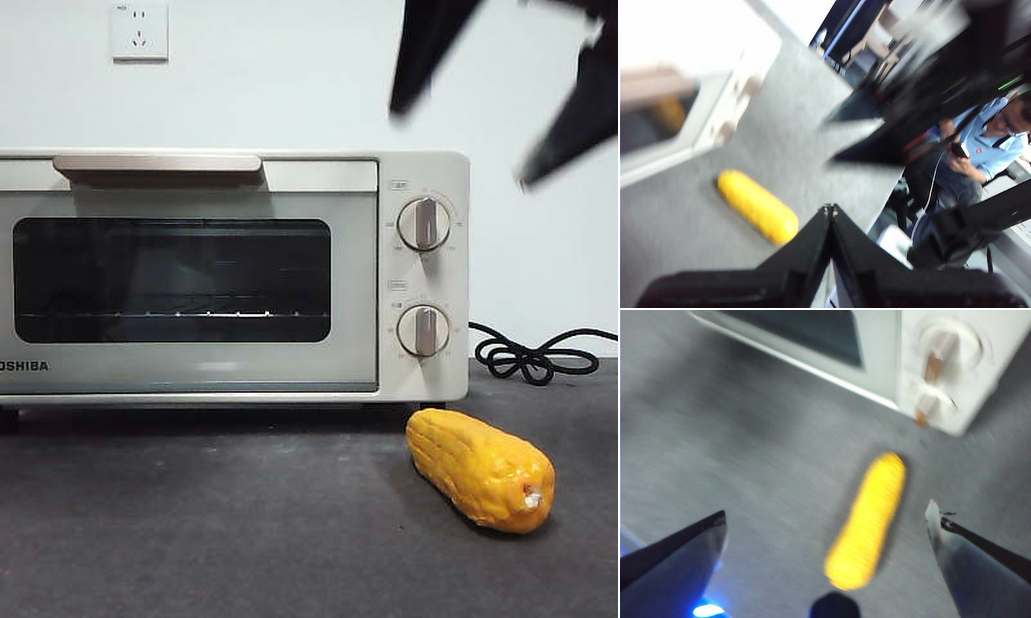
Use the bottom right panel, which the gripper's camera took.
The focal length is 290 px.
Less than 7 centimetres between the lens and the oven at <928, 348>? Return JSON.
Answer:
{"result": false}
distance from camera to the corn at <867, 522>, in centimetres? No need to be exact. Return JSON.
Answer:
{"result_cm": 28}
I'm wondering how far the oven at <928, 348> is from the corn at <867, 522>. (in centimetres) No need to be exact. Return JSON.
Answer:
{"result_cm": 17}
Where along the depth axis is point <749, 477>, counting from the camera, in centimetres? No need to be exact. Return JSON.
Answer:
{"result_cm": 33}
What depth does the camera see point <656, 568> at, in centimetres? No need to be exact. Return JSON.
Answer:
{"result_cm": 8}
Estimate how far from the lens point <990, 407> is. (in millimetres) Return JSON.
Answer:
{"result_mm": 300}
